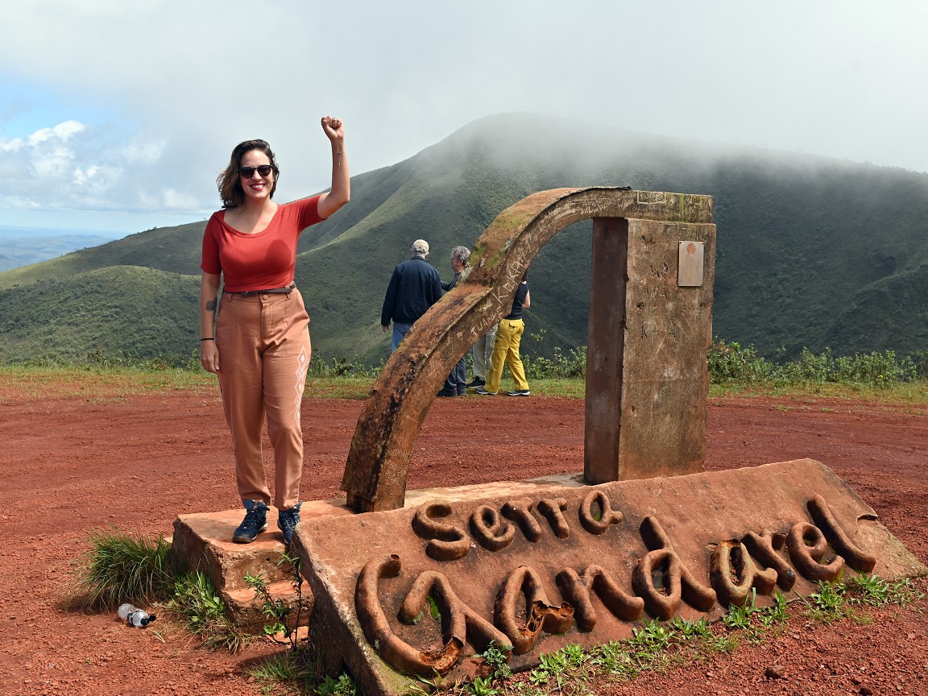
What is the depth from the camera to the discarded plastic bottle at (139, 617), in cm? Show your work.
Edges: (119, 606), (154, 621)
Physical size across the line of sight ≈ 16.8 cm
Size in the image = √((154 - 119)² + (621 - 606)²) = 38 px
Focal length ≈ 870 px
Distance = focal length · physical size / size in the image = 870 · 16.8 / 38 = 384.6 cm
